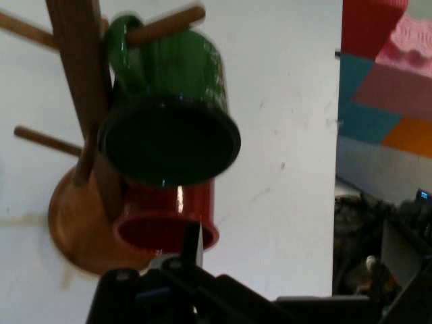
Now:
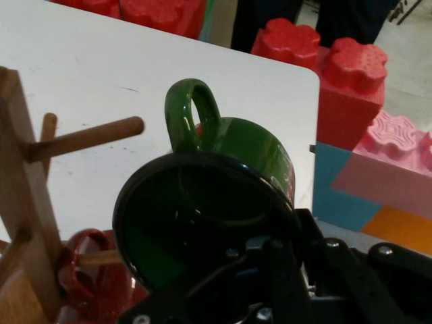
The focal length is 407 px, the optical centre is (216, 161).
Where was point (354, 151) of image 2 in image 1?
[376, 61]
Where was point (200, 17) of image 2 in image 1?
out of view
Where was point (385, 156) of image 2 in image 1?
[407, 64]
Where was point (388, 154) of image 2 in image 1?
[410, 62]
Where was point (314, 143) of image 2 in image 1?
[339, 51]
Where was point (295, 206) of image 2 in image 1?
[323, 112]
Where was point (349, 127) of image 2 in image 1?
[371, 36]
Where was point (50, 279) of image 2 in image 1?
[114, 176]
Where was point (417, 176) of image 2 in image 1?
out of view
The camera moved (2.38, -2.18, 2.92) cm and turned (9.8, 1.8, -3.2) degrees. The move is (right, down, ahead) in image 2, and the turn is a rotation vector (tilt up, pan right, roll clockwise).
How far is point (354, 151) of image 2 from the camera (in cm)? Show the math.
Match in image 1: (376, 61)
Lens distortion: small
Corrected for the turn = (376, 61) rotated by (-9.8, -1.8, 3.2) degrees = (361, 142)
Parallax in y = 142 - 151 = -9 px, too small to triangulate
Depth ~ 94.0 cm
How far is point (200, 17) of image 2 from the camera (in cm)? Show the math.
Match in image 1: out of view, so can't triangulate
Depth ~ 102.4 cm
